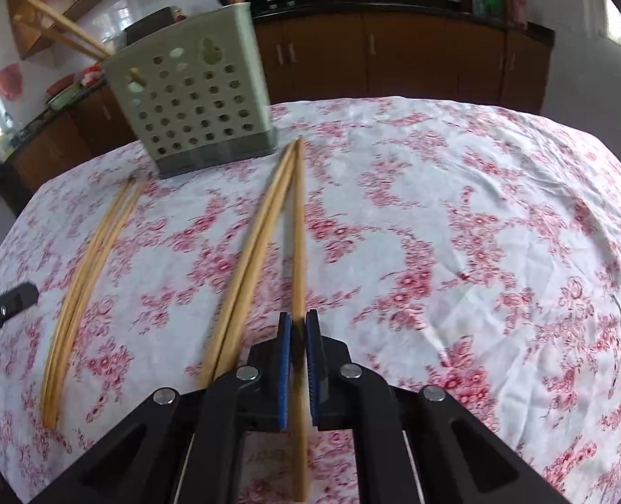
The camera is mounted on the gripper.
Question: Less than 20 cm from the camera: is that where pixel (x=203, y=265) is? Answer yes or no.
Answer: Yes.

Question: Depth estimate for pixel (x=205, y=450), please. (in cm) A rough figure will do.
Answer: About 5 cm.

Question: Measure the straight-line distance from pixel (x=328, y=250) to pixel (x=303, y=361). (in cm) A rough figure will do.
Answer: About 7 cm.

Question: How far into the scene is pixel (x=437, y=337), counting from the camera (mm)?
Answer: About 114 mm.

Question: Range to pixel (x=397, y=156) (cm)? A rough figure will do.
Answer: About 21 cm.

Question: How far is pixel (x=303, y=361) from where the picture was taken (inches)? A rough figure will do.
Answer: About 5 in.

